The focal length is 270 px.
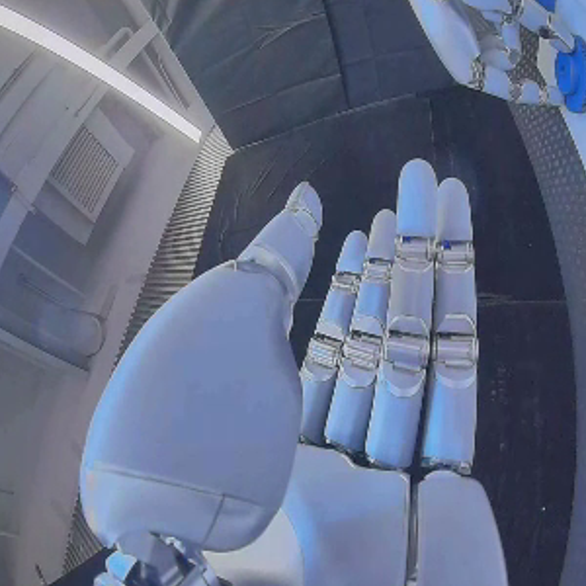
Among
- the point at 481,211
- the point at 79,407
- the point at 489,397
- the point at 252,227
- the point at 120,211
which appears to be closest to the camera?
the point at 489,397

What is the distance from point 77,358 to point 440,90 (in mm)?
2489

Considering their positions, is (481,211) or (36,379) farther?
(36,379)

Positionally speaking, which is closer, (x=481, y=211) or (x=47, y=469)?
(x=481, y=211)

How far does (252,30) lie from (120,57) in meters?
1.373

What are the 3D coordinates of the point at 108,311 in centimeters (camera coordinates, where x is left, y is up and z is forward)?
(134.1, -11.2, 163.7)

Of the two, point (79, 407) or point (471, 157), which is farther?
point (79, 407)

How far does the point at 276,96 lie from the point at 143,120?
1455mm

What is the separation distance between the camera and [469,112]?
87.1 centimetres

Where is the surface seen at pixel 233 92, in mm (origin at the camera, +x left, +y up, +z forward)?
(290, 817, 1177)

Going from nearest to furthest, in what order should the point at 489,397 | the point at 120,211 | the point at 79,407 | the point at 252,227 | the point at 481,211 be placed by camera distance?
the point at 489,397 < the point at 481,211 < the point at 252,227 < the point at 79,407 < the point at 120,211

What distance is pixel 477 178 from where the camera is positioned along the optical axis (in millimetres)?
778

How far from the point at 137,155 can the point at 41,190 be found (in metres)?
0.810

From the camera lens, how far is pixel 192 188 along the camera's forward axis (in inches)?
60.76

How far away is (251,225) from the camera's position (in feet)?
3.827

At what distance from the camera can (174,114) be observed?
5.508 ft

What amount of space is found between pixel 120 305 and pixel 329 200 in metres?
1.609

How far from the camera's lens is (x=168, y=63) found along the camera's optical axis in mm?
1915

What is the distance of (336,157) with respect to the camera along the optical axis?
107.7 centimetres

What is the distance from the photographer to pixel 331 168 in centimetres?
106.6

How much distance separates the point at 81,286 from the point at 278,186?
4.986 feet

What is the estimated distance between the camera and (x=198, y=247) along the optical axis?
1311 millimetres

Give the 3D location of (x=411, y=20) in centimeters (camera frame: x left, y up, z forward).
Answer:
(-51.6, 90.3, 83.0)
